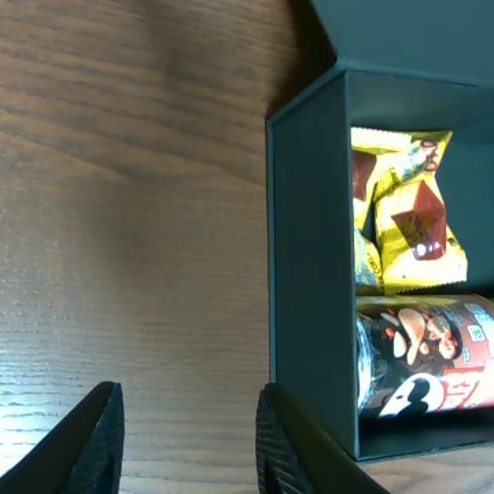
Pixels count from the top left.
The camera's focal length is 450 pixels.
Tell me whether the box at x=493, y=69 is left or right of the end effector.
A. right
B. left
A. right
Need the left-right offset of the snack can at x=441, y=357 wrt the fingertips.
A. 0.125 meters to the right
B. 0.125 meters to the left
A. 0.125 meters to the right
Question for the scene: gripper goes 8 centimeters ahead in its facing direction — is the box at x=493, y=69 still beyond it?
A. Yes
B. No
A. Yes
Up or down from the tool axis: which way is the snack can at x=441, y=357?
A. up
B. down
B. down
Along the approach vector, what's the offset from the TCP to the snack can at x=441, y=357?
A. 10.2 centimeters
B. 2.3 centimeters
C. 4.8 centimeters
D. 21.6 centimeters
A. 10.2 centimeters
